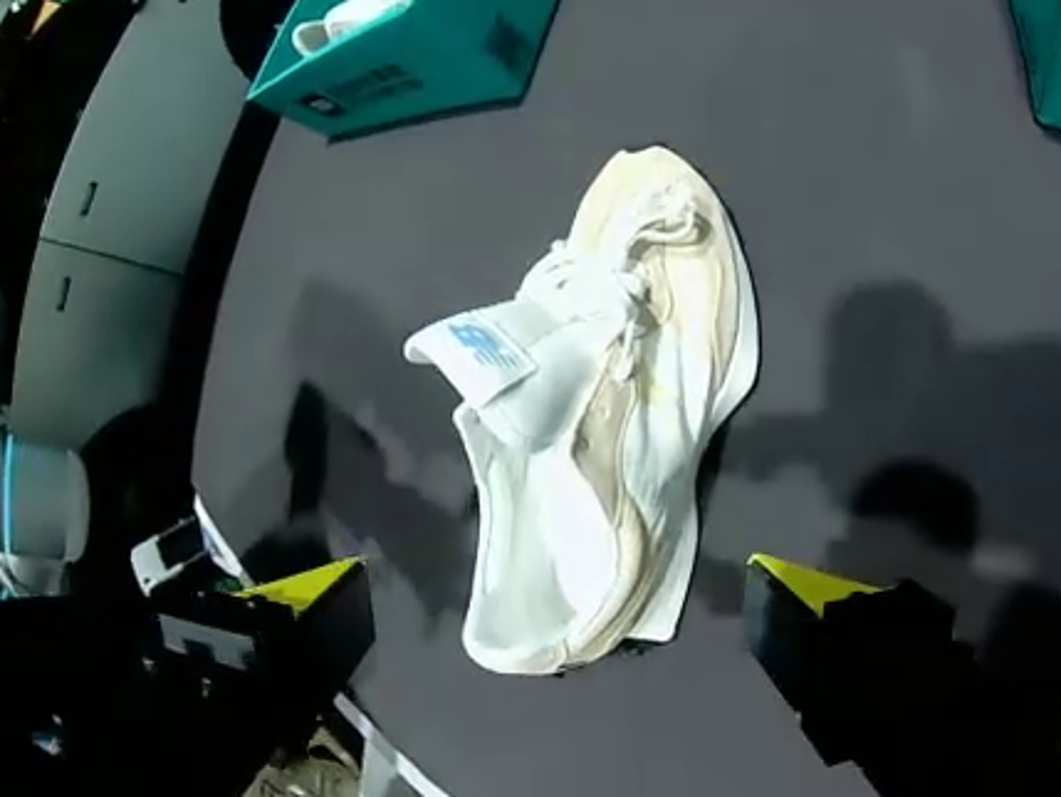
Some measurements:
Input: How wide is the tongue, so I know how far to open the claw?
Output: 5.5 cm, roughly.
